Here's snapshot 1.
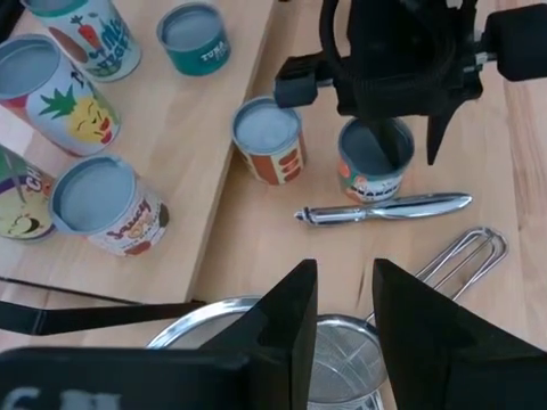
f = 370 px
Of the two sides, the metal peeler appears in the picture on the right.
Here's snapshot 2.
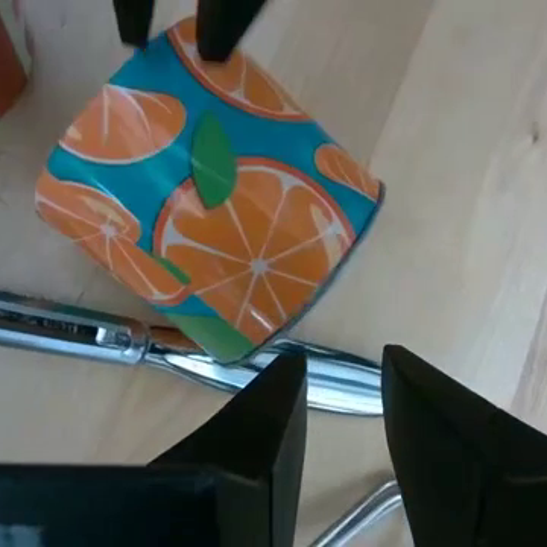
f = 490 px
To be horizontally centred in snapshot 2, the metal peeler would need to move right.
